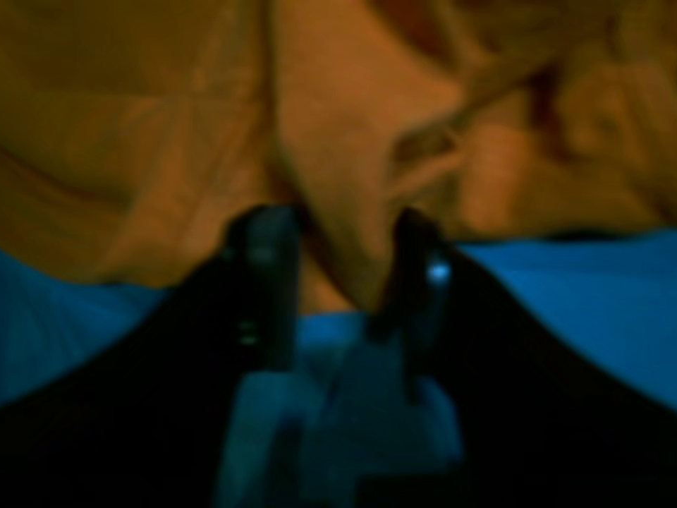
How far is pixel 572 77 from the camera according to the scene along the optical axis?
98mm

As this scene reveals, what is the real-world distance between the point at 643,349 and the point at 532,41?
8.2 centimetres

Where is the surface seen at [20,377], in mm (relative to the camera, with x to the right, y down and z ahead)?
(-213, 83, 260)

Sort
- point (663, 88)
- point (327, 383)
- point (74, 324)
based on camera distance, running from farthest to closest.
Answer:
point (74, 324) > point (327, 383) > point (663, 88)

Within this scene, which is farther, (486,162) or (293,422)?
(293,422)

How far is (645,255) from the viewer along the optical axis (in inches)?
3.59

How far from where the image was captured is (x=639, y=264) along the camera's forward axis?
0.092 metres

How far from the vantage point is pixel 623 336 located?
0.092 meters

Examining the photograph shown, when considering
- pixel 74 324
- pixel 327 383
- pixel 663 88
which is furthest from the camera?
pixel 74 324

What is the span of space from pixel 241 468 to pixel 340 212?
0.111 meters

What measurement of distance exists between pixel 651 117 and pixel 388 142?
2.39 inches

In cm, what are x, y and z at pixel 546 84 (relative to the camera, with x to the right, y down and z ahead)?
(5.7, -4.6, 10.5)

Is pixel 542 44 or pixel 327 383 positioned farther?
pixel 327 383

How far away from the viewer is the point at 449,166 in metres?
0.104

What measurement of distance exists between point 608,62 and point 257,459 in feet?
0.544

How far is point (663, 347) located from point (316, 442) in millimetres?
103

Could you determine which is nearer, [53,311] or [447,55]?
[447,55]

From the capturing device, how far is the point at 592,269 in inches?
3.79

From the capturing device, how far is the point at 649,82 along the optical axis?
8.8 cm

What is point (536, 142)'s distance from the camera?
10.6 centimetres

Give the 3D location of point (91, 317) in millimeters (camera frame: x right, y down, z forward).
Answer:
(-136, 35, 215)

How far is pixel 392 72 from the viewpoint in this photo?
0.104 m
